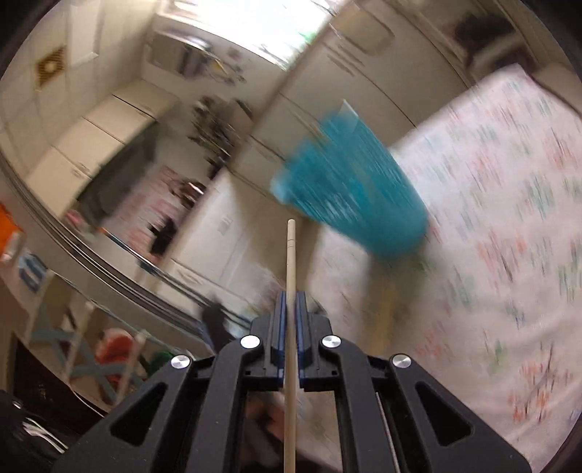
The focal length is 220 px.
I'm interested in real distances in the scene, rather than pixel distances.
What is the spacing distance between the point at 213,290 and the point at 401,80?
1.510 m

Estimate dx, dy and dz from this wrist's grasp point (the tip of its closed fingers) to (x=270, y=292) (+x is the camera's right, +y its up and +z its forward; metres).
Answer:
(-0.111, -0.215, 1.022)

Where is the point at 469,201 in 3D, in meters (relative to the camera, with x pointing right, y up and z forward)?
(0.188, 0.045, 0.178)

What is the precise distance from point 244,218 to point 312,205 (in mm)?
1366

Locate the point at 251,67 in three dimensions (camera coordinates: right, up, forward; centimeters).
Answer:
(-31.1, 136.4, 131.4)

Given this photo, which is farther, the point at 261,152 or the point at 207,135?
the point at 207,135

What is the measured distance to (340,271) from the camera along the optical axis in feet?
1.063

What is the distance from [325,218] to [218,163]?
167.1 centimetres

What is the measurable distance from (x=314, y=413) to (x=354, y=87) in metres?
1.170

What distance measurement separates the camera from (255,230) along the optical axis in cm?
156.0

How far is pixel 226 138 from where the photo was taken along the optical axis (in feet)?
6.040

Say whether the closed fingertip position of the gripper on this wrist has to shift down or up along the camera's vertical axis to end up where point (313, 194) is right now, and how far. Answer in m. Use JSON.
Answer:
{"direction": "up", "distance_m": 0.086}

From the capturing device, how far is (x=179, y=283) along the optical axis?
0.833 metres

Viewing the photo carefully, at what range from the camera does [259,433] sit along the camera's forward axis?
18.8 centimetres

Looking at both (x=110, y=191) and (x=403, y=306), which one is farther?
(x=110, y=191)

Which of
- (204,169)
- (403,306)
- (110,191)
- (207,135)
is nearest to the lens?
(403,306)

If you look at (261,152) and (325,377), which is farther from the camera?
(261,152)

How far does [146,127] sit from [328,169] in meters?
1.886

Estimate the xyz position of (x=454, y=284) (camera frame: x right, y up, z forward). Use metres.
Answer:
(0.144, -0.035, 0.157)

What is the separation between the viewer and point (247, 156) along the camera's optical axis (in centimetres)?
143.5

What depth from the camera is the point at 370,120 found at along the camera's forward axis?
3.173ft

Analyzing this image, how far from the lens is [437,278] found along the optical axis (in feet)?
0.583

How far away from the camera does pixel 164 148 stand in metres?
1.862

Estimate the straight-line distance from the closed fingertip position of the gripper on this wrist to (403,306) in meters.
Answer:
0.131

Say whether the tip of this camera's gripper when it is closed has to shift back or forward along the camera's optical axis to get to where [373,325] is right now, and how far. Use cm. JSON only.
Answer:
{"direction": "forward", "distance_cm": 8.5}

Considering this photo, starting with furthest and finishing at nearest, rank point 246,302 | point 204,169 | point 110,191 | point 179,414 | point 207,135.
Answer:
point 204,169 > point 207,135 > point 110,191 > point 246,302 > point 179,414

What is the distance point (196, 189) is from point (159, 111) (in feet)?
2.890
